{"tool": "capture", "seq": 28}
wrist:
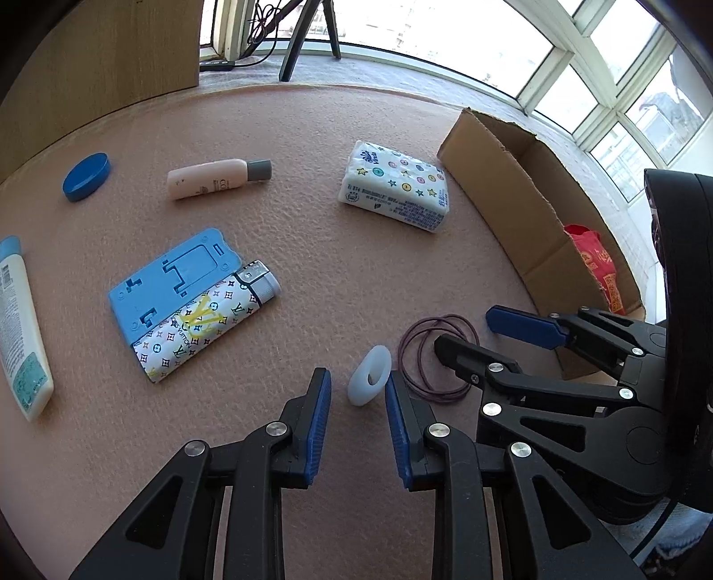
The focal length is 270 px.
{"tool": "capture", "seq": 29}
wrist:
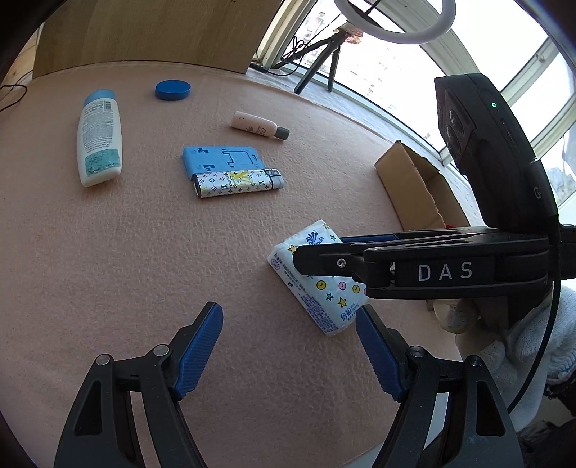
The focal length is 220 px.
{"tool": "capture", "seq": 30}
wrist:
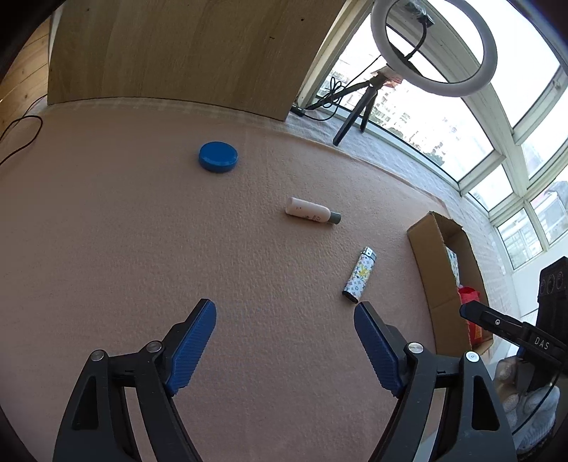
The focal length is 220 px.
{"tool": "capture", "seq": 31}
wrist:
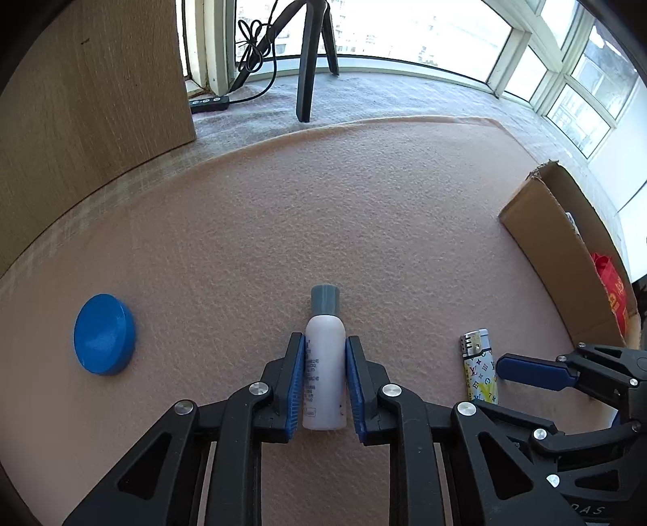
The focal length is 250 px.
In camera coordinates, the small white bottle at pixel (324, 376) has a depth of 10.5 cm.
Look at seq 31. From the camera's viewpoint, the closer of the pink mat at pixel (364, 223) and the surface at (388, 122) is the pink mat at pixel (364, 223).
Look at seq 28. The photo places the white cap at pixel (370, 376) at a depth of 11.3 cm.
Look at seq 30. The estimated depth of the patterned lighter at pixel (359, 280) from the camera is 24.2 cm.
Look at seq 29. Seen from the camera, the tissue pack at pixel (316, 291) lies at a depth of 14.5 cm.
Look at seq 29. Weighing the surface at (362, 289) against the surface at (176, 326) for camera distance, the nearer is the surface at (176, 326).
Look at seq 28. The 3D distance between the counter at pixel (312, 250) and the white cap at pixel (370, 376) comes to 8.4 cm.
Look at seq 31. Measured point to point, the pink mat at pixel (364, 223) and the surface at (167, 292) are 13.8 cm apart.
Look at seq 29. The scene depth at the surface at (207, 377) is 11.0 cm.
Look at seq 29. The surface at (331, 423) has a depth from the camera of 12.4 cm.
